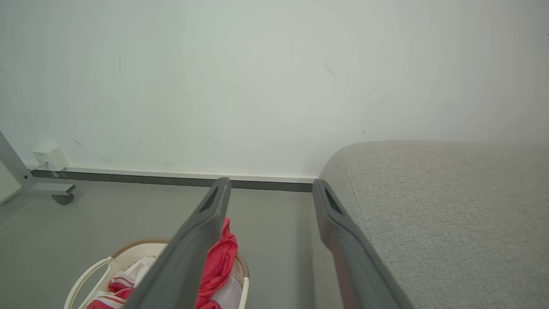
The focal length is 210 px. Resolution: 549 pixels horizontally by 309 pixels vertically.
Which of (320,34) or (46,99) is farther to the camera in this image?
(46,99)

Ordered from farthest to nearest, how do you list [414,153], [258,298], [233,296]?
[258,298] > [233,296] > [414,153]

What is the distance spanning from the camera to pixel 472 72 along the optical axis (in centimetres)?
52.8

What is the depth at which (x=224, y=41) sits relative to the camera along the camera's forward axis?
21.44 inches

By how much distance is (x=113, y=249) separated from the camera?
23.88 inches

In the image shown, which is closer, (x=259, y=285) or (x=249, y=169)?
(x=259, y=285)

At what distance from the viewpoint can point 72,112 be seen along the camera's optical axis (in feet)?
2.300

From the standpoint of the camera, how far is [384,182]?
1.019 feet

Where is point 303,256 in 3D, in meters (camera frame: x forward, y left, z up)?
(0.588, -0.083, -0.242)

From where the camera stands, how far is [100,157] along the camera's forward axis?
2.639ft

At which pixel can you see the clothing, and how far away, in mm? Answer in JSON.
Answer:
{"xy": [221, 258], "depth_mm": 415}

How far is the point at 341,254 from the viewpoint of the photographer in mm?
71

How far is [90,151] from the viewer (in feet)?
2.596

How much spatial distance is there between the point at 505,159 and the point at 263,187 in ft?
2.140

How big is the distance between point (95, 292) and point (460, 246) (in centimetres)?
58.1

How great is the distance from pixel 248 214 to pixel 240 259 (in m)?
0.304

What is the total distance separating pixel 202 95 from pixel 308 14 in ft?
1.193

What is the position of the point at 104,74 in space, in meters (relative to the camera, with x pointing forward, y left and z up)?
(0.618, 0.521, 0.297)
